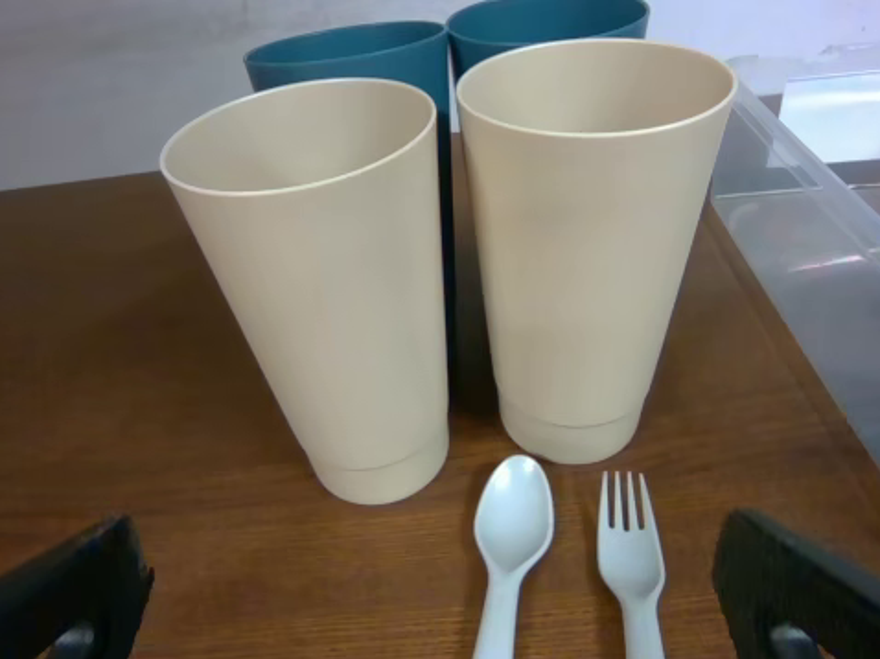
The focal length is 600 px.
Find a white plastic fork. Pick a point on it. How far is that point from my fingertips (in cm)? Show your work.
Where the fingertips would meet: pixel (431, 544), depth ≈ 9.5 cm
White plastic fork: pixel (628, 540), depth ≈ 24.6 cm
Ahead = object depth - fingertip depth = 24.6 - 9.5 = 15.1 cm
Right of the fingertips ≈ 8.0 cm
Down from the fingertips ≈ 5.2 cm
Total distance = sqrt(ahead^2 + right^2 + down^2) = sqrt(15.1^2 + 8.0^2 + 5.2^2) = 17.9 cm
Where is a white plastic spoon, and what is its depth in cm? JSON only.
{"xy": [514, 514], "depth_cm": 25.7}
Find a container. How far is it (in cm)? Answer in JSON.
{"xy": [869, 172], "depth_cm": 42.0}
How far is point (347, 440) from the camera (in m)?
0.243
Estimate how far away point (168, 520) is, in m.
0.284
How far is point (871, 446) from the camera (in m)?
0.262
